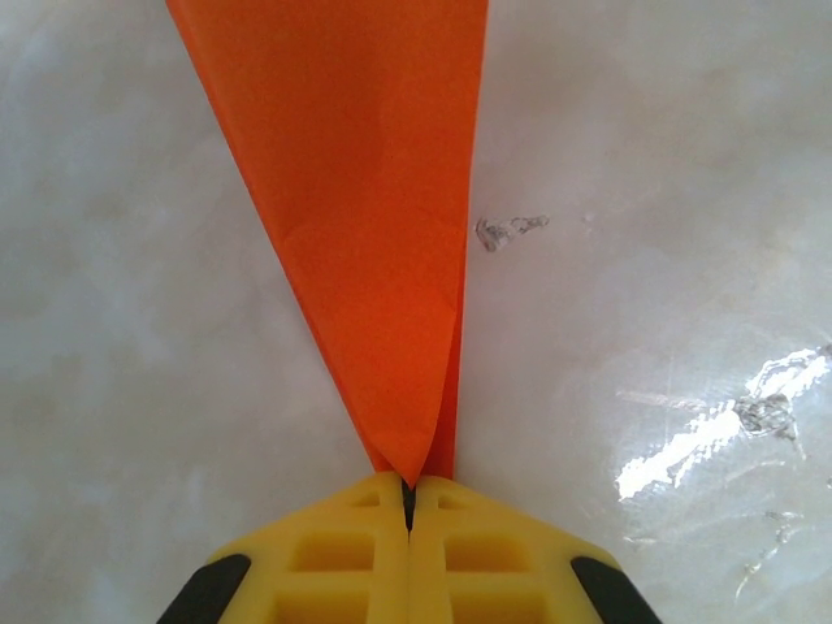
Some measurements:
Distance from the claw tips to the orange sheet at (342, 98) is estimated at 2.8 inches.
